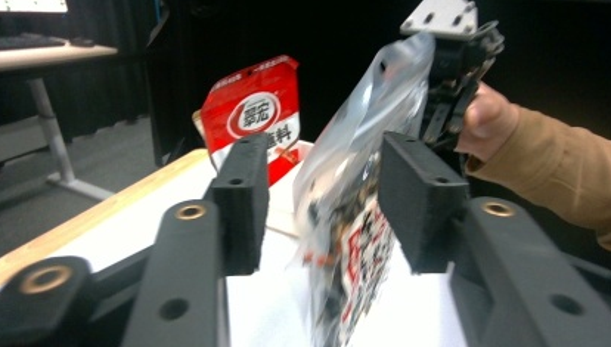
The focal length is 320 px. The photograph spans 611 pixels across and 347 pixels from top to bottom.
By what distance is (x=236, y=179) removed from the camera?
0.085 meters

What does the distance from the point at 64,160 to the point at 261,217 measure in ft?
6.339

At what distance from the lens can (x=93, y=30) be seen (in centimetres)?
198.5

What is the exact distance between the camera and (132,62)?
1.275m

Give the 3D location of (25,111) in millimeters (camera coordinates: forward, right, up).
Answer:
(1758, -1554, 345)

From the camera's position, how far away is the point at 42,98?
143.9cm

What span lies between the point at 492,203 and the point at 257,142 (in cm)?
7.5

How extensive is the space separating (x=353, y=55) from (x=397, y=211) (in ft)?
3.177

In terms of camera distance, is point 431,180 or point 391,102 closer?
point 431,180

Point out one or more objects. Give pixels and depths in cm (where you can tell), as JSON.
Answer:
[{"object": "bag", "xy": [360, 217]}, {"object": "red package", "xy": [254, 118], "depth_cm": 45.9}]

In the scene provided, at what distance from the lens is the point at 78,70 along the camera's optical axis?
44.10 inches

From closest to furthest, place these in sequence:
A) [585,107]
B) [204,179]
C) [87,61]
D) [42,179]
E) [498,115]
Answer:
[498,115] → [204,179] → [585,107] → [87,61] → [42,179]

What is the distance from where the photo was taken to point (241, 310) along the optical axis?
35.1cm

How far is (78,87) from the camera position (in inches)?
81.11

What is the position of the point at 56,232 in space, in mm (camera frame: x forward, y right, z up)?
(462, -363, -86)

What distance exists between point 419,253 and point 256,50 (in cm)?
122.2

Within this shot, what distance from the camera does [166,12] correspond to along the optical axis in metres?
1.308
